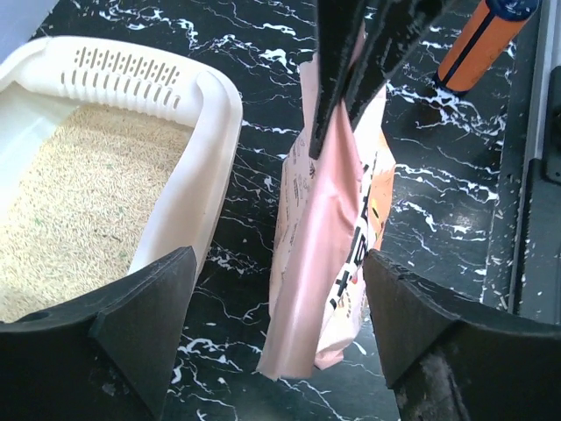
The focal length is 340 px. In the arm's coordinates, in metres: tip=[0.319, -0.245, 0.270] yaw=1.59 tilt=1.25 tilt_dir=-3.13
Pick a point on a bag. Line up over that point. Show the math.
Bag: pixel (329, 219)
Where the gripper would land: (273, 315)
Error right in the picture ~ 0.017 m
Error up in the picture ~ 0.004 m
Picture right, in the arm's axes = (cos(yaw), sin(yaw)) = (cos(1.59), sin(1.59)) = (-0.019, 1.000)
Picture up, in the arm's axes = (-sin(yaw), cos(yaw)) = (-1.000, -0.019)
Move = error right * picture right + error up * picture up = 0.017 * (-0.019, 1.000) + 0.004 * (-1.000, -0.019) = (-0.004, 0.017) m
Target = tip + move = (0.319, -0.245) + (-0.004, 0.017) = (0.315, -0.228) m
Length of the move = sqrt((-0.004)**2 + 0.017**2) = 0.017 m
Lined up before the move (within 0.02 m)? 0.017 < 0.02, so yes
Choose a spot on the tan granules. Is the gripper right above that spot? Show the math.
Tan granules: pixel (79, 210)
Where the gripper would land: (273, 315)
Error right in the picture ~ -0.229 m
Error up in the picture ~ 0.109 m
Picture right, in the arm's axes = (cos(yaw), sin(yaw)) = (cos(1.59), sin(1.59)) = (-0.019, 1.000)
Picture up, in the arm's axes = (-sin(yaw), cos(yaw)) = (-1.000, -0.019)
Move = error right * picture right + error up * picture up = -0.229 * (-0.019, 1.000) + 0.109 * (-1.000, -0.019) = (-0.105, -0.231) m
Target = tip + move = (0.319, -0.245) + (-0.105, -0.231) = (0.214, -0.476) m
Length of the move = sqrt((-0.105)**2 + (-0.231)**2) = 0.254 m
Lined up (within 0.02 m)? 0.254 >= 0.02, so no
